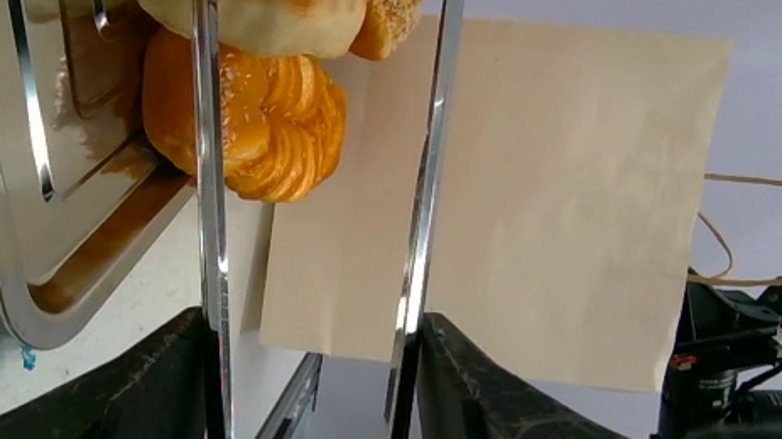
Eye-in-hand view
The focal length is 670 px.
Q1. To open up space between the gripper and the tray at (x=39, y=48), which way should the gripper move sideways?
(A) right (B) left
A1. A

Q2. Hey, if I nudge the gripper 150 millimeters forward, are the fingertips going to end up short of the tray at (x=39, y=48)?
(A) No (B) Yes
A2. A

